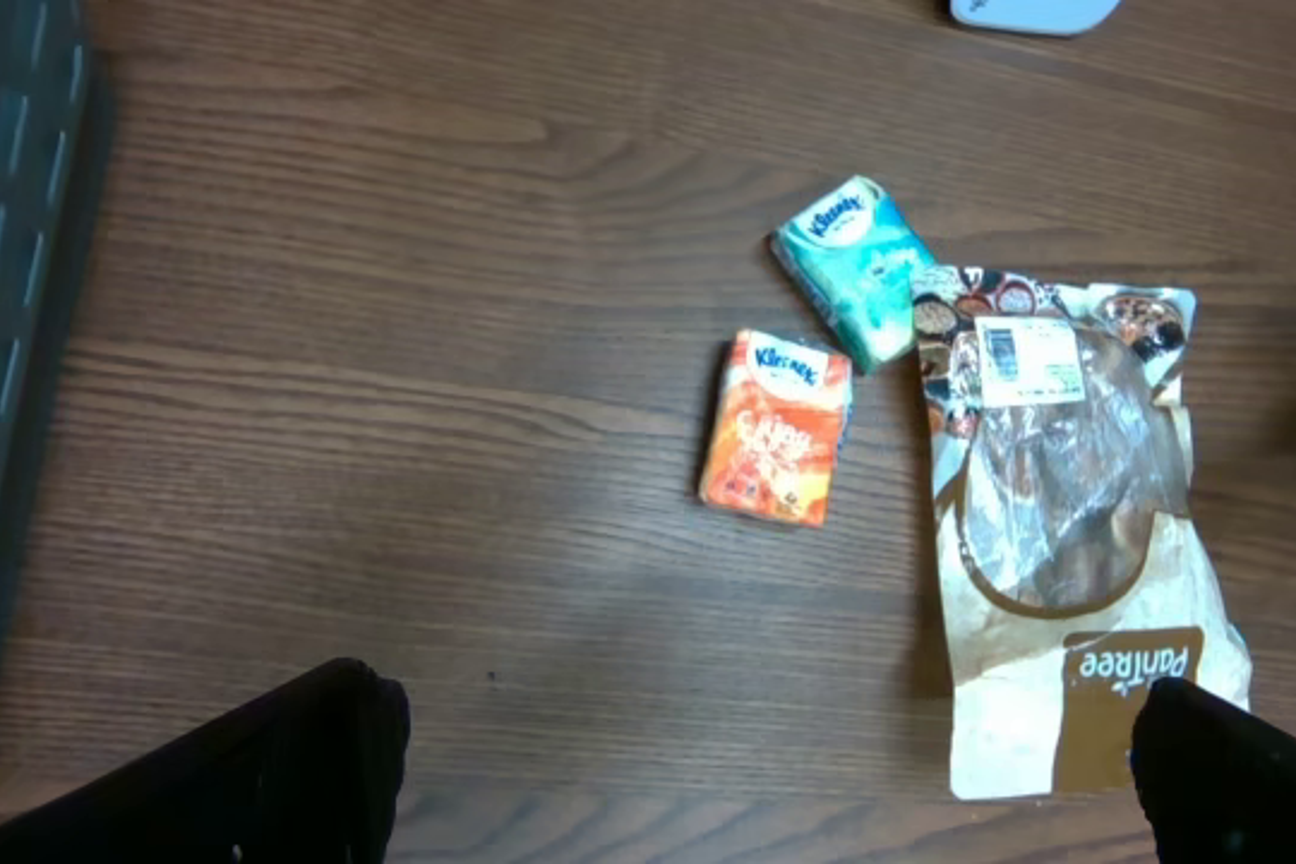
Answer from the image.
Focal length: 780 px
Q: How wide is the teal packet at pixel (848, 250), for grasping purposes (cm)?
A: roughly 5.5 cm
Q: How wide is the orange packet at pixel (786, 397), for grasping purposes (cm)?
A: roughly 5.0 cm
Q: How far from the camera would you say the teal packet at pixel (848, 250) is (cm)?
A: roughly 33.8 cm
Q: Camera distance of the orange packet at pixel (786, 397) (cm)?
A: roughly 32.0 cm
